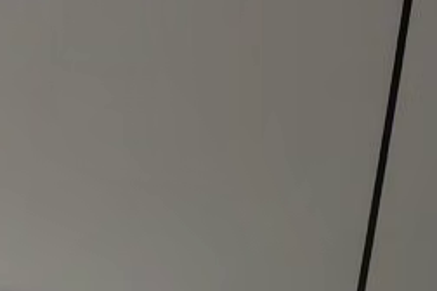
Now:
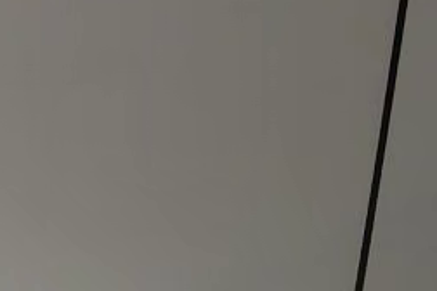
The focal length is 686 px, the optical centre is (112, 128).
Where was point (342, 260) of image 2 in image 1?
[344, 258]
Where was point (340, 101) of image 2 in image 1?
[343, 97]
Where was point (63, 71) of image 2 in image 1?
[64, 66]
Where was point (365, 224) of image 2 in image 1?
[367, 221]
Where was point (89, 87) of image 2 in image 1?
[90, 82]
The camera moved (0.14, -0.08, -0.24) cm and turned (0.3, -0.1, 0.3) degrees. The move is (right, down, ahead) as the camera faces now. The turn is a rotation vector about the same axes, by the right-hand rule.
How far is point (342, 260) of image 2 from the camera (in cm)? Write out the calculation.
Match in image 1: (344, 258)
Lens distortion: small
Without the rotation = (344, 258) rotated by (-0.3, 0.1, -0.3) degrees = (346, 261)
Parallax in x = 346 - 342 = 4 px, too small to triangulate
Estimated depth ≈ 39.2 cm
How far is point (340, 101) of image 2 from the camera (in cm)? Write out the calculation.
Match in image 1: (343, 97)
Lens distortion: small
Without the rotation = (343, 97) rotated by (-0.3, 0.1, -0.3) degrees = (344, 99)
Parallax in x = 344 - 340 = 4 px, too small to triangulate
Estimated depth ≈ 36.0 cm
